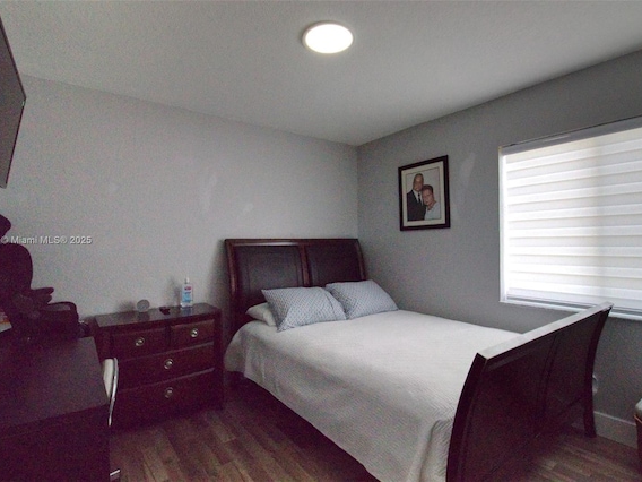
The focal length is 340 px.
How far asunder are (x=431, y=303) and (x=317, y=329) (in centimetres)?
128

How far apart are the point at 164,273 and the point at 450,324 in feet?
7.71

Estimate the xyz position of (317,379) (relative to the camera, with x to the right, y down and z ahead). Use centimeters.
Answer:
(-3, 81, 199)

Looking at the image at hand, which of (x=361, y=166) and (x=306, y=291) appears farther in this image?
(x=361, y=166)

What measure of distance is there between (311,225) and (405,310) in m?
1.29

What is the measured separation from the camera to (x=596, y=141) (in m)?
2.33

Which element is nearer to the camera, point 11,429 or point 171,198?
point 11,429

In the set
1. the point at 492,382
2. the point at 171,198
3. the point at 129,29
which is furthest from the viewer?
the point at 171,198

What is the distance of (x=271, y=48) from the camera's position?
6.40 ft

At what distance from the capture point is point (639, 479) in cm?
186

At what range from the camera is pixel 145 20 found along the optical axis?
1.69m

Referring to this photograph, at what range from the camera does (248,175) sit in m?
3.18

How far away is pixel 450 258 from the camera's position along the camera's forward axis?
3084 millimetres

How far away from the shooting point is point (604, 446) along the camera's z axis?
2166 mm

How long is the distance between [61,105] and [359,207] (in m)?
2.90

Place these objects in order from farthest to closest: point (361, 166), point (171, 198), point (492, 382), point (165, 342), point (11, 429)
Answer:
1. point (361, 166)
2. point (171, 198)
3. point (165, 342)
4. point (492, 382)
5. point (11, 429)

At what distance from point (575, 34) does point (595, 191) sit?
100cm

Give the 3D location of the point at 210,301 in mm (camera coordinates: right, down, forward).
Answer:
(-986, 540, 2980)

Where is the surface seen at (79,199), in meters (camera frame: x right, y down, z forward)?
(-1.73, -0.29, 2.36)

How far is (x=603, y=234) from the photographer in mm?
2305

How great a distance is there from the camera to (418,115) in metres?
3.10

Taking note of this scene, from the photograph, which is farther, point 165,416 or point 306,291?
point 306,291

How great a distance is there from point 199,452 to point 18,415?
1.41 meters
